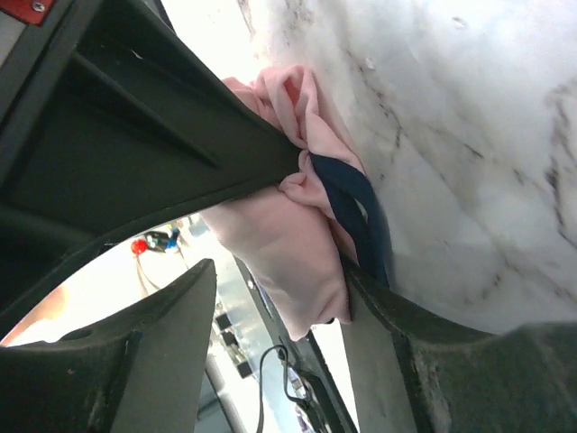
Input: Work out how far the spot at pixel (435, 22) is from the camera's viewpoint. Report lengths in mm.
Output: 70 mm
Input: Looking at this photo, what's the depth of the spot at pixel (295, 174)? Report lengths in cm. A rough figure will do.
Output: 13 cm
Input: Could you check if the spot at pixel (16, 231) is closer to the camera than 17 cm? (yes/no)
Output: yes
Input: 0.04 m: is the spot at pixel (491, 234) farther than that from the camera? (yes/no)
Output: yes
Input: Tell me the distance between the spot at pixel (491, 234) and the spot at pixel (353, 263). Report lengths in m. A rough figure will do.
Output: 0.06 m
